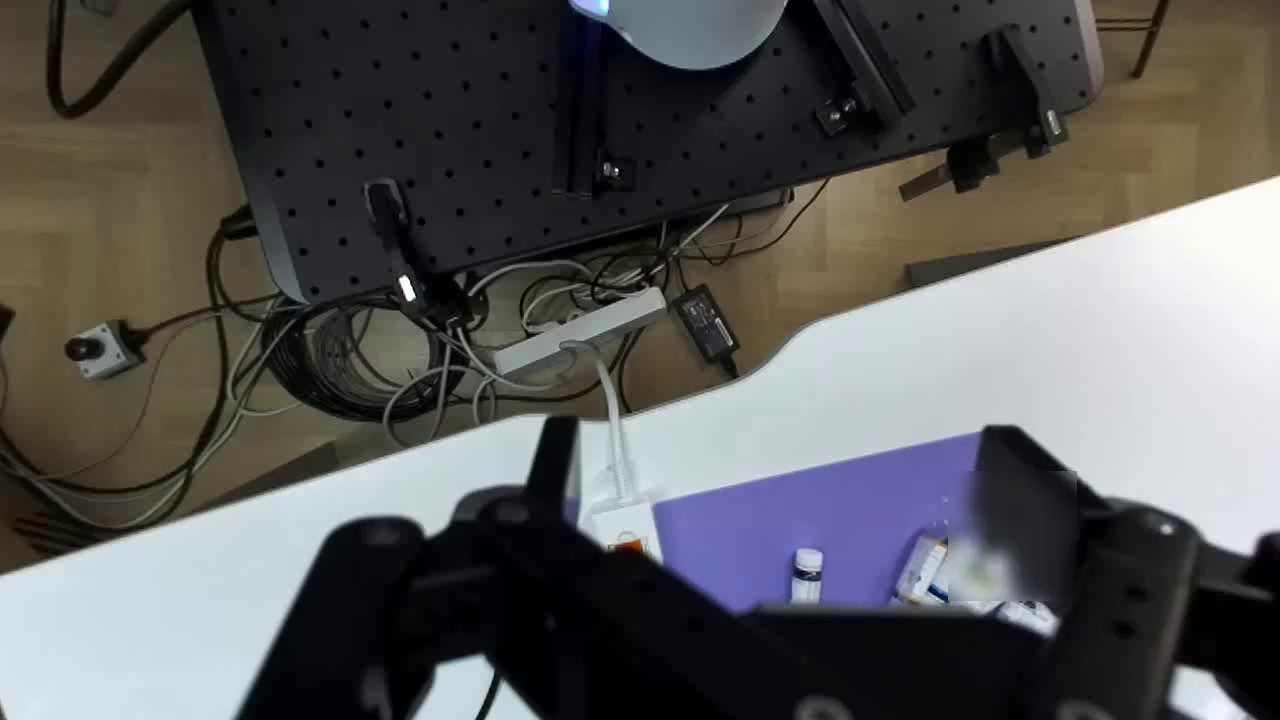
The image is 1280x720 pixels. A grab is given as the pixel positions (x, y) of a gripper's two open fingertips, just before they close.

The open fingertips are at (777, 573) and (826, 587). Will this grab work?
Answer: Yes

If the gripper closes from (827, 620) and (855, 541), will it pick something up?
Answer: No

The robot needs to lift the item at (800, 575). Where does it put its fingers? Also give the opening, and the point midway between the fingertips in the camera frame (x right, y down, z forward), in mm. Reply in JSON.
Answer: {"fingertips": [[779, 567], [826, 573]], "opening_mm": 42, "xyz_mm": [138, 178, 632]}

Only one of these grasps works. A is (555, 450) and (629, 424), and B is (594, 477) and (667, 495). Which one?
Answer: B

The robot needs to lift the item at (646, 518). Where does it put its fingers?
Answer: [[599, 473], [661, 487]]

